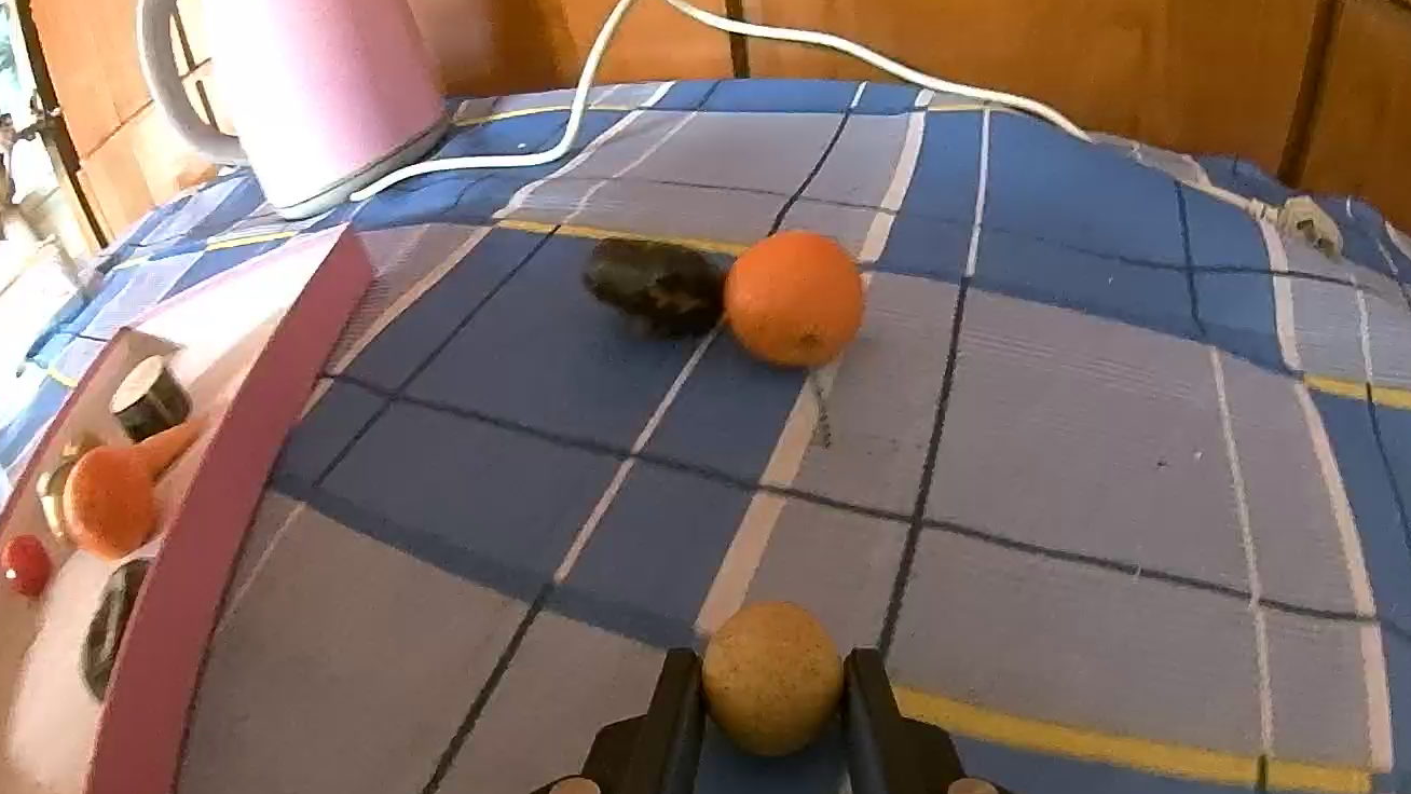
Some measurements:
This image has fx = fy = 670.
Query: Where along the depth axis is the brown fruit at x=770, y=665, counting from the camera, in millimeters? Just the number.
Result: 108
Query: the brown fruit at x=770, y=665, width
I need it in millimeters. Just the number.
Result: 25
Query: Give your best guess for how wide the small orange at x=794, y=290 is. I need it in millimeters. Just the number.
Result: 39
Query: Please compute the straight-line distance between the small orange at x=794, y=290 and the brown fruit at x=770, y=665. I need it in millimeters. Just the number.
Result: 108
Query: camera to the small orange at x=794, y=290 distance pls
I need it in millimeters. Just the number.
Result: 176
